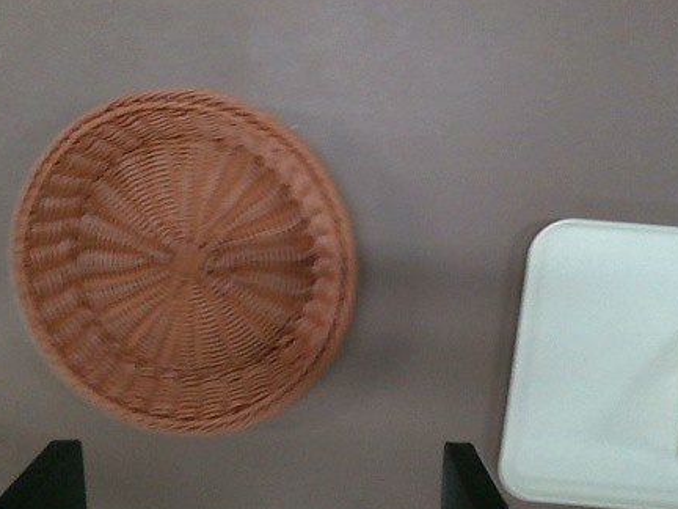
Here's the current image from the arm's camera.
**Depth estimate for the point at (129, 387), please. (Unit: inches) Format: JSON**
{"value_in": 21.2}

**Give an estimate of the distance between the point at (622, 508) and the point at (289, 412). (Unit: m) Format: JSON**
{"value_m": 0.327}

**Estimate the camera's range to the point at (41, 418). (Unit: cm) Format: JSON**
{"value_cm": 58.7}

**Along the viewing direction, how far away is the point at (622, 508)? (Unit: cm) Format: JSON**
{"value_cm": 58.3}

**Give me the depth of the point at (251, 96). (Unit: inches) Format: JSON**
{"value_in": 20.8}

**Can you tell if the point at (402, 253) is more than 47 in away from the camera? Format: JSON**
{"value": false}

